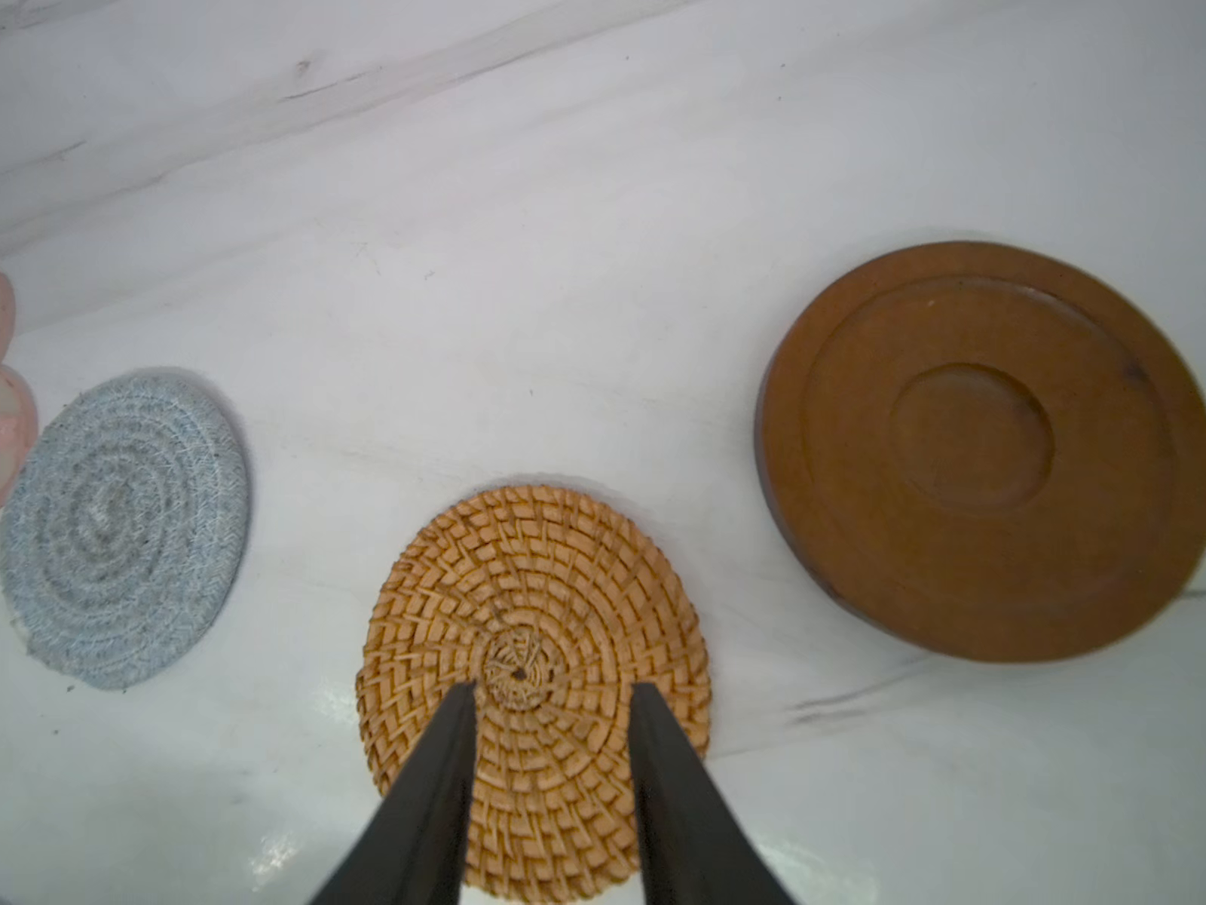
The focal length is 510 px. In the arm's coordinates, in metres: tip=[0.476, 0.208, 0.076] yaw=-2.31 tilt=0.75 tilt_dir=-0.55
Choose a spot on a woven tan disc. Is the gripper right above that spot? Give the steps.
Woven tan disc: pixel (533, 690)
Where the gripper would land: (585, 674)
Offset right in the picture ≈ -0.015 m
Offset up in the picture ≈ -0.004 m
Picture right, in the arm's axes = (cos(yaw), sin(yaw)) = (cos(-2.31), sin(-2.31)) = (-0.674, -0.739)
Picture up, in the arm's axes = (-sin(yaw), cos(yaw)) = (0.739, -0.674)
Move = offset right × picture right + offset up × picture up = -0.015 × (-0.674, -0.739) + (-0.004) × (0.739, -0.674) = (0.007, 0.014) m
Target = tip + move = (0.476, 0.208) + (0.007, 0.014) = (0.483, 0.222) m
Length of the move = √(0.007² + 0.014²) = 0.016 m
Lined up (within 0.02 m)? 0.016 < 0.02, so yes
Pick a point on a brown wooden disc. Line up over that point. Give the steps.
Brown wooden disc: pixel (989, 450)
Where the gripper would land: (585, 674)
Offset right in the picture ≈ 0.115 m
Offset up in the picture ≈ 0.058 m
Picture right, in the arm's axes = (cos(yaw), sin(yaw)) = (cos(-2.31), sin(-2.31)) = (-0.674, -0.739)
Picture up, in the arm's axes = (-sin(yaw), cos(yaw)) = (0.739, -0.674)
Move = offset right × picture right + offset up × picture up = 0.115 × (-0.674, -0.739) + 0.058 × (0.739, -0.674) = (-0.035, -0.124) m
Target = tip + move = (0.476, 0.208) + (-0.035, -0.124) = (0.441, 0.084) m
Length of the move = √((-0.035)² + (-0.124)²) = 0.129 m
Lined up to begin with (within 0.02 m)? 0.129 ≥ 0.02, so no
